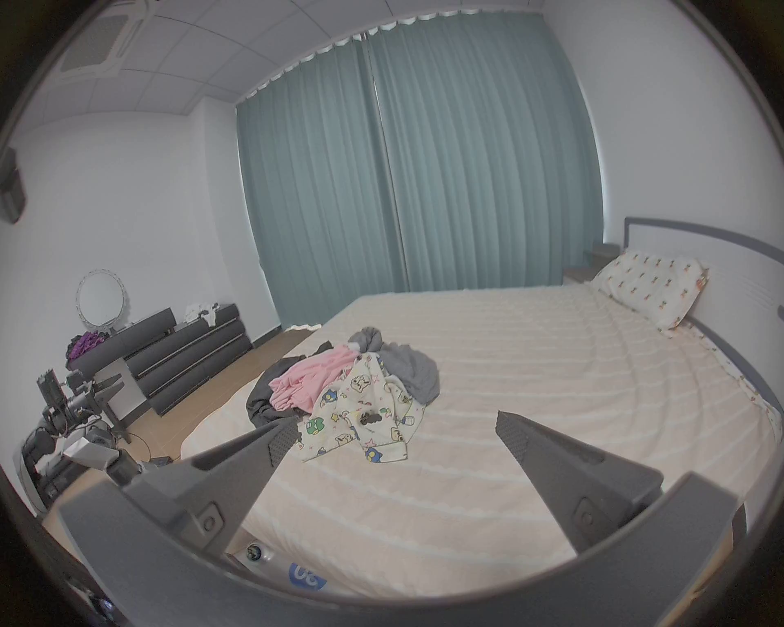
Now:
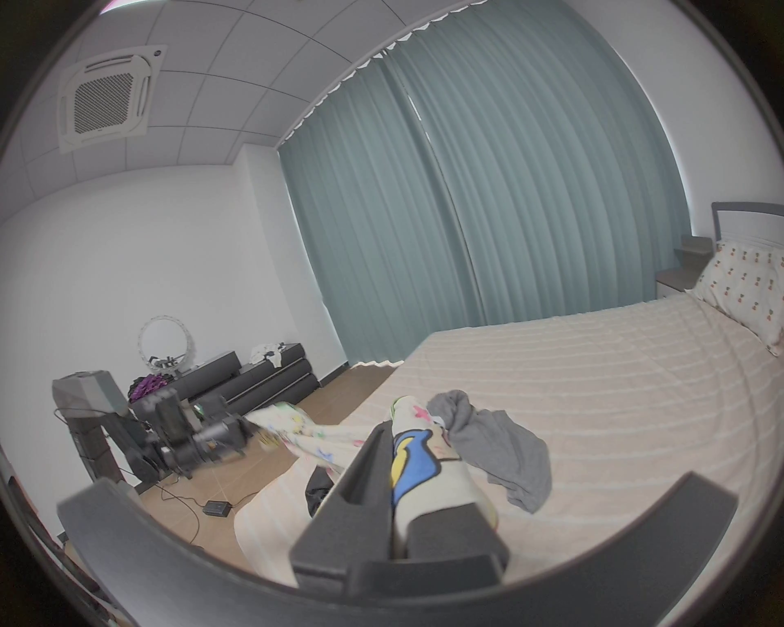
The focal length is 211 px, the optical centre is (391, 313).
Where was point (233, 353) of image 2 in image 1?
[169, 309]
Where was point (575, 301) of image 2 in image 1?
[487, 284]
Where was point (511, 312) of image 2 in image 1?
[432, 288]
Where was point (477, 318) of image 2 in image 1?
[402, 290]
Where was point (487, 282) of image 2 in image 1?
[413, 258]
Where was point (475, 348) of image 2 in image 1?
[394, 308]
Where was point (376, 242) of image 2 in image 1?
[318, 211]
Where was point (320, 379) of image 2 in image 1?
[253, 340]
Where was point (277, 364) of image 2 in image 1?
[211, 323]
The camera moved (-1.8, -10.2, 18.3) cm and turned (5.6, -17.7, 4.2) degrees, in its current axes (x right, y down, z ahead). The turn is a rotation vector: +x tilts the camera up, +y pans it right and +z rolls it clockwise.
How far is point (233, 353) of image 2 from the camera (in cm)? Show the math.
Same point in image 1: (169, 309)
Lens distortion: too large to triangulate
Estimated depth ≈ 153.6 cm
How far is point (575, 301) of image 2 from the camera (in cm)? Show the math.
Same point in image 1: (487, 284)
Lens distortion: too large to triangulate
Estimated depth ≈ 112.9 cm
